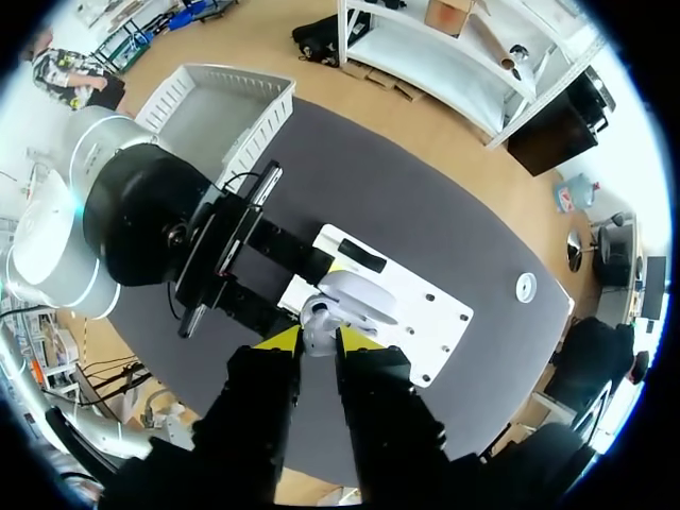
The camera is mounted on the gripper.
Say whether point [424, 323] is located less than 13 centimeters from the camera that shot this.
No
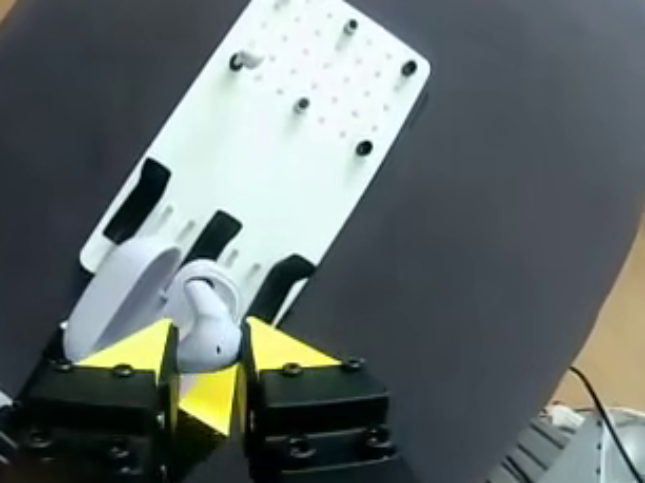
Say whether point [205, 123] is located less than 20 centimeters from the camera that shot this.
No
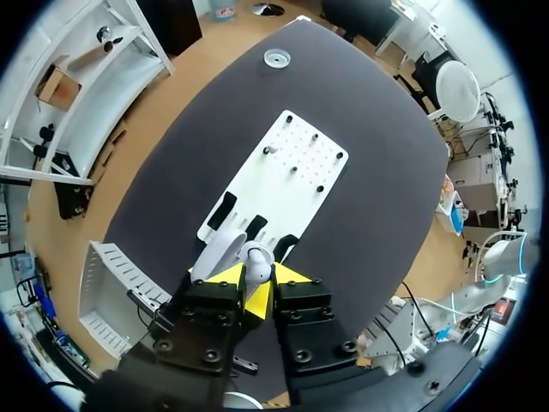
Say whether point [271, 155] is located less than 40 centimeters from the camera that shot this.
Yes
